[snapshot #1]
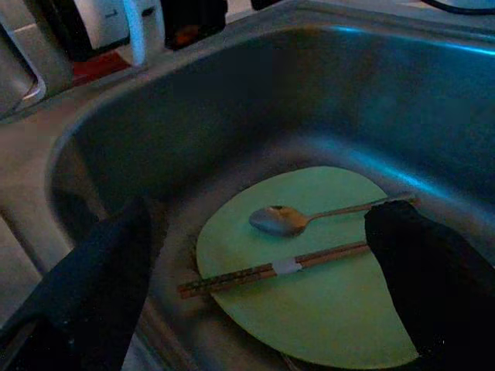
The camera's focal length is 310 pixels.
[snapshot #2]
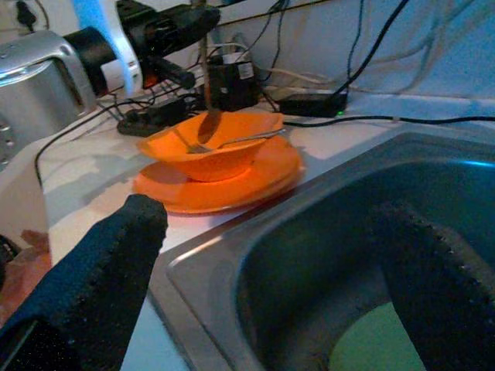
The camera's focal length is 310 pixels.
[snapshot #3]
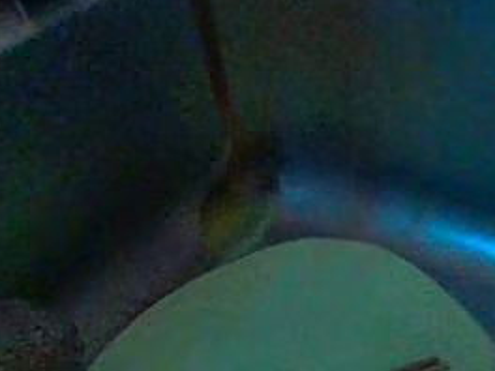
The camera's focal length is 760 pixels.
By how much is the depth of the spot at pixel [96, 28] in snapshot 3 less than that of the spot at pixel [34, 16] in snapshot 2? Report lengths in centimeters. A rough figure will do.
27
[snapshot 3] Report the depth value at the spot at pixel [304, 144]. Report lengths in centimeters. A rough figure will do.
47
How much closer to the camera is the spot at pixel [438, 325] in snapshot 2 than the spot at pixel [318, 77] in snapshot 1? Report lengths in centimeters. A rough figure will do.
30
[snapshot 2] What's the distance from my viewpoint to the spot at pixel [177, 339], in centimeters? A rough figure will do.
21
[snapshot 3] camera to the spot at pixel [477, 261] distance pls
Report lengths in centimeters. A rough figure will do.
43
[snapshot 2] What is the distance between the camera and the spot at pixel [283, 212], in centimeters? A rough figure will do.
33
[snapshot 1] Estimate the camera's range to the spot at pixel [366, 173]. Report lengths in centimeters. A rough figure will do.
38
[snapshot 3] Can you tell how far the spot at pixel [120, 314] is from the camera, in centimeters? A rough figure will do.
43
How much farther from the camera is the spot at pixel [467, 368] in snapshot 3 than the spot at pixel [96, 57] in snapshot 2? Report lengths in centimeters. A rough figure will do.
13
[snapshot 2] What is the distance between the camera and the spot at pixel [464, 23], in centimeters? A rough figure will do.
39
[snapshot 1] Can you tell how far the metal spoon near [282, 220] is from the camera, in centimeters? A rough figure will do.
32
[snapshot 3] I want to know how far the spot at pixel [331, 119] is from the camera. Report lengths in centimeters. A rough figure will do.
46
